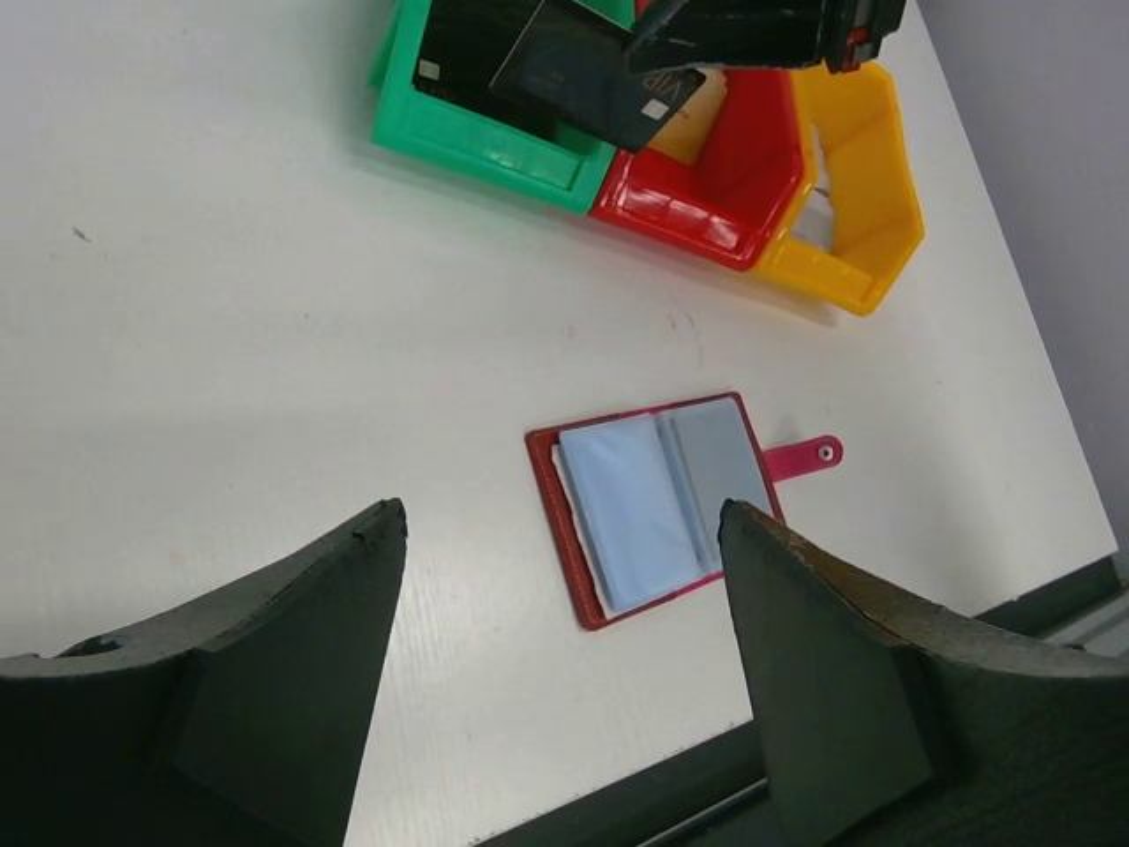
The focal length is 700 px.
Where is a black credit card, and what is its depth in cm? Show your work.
Location: (567, 62)
Edge pixels: (574, 125), (625, 31)
Span in the image = sqrt((625 - 574)^2 + (125 - 31)^2) = 107 px
True span ≈ 4.9 cm
Depth = focal length * true span / span in the image = 700 * 4.9 / 107 = 32.1 cm
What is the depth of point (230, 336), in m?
0.289
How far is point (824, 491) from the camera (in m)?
0.461
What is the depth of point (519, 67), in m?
0.301
